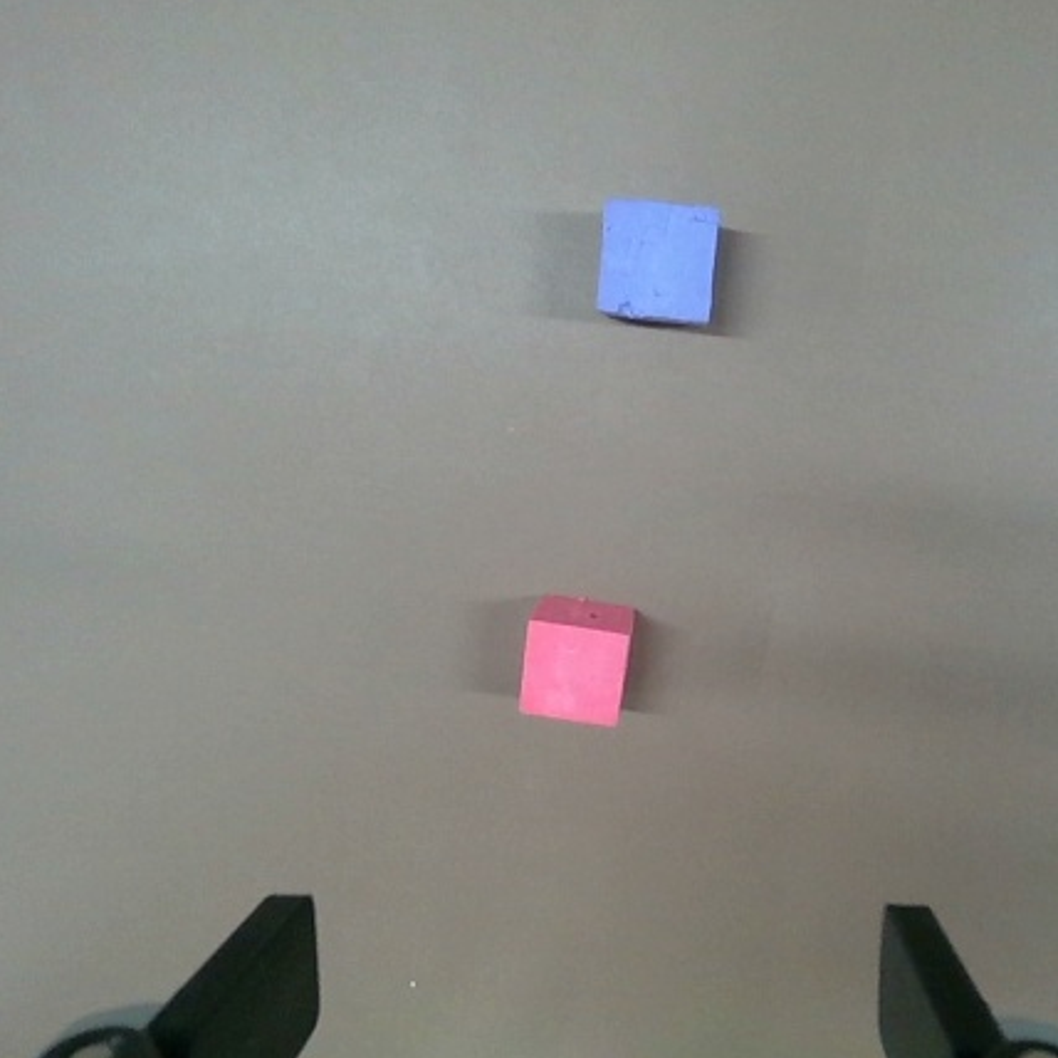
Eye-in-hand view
(1) Depth estimate for the purple-blue cube at pixel (x=658, y=263), please. Tell me briefly.
Solution: Estimated at 20.2 inches.
(2) the red-pink cube at pixel (x=574, y=663) how wide
Tell me briefly.
Solution: It measures about 2.5 inches.
